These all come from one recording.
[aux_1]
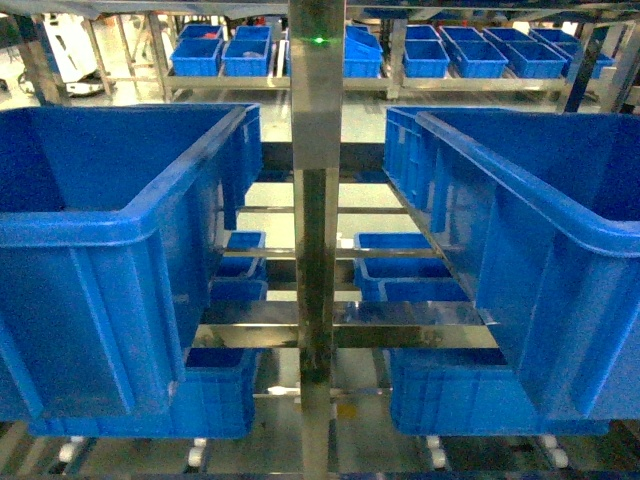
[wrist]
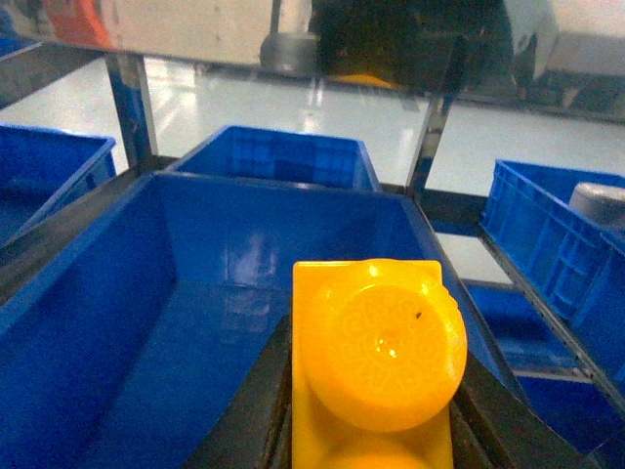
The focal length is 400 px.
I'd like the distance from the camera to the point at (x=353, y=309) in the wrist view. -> About 6.8 centimeters.
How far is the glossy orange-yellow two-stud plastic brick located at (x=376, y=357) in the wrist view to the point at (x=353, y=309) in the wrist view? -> About 0.9 centimeters.
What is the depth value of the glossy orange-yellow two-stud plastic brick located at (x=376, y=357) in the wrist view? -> About 6.5 centimeters.
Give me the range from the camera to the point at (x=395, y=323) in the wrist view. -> About 6.7 centimeters.
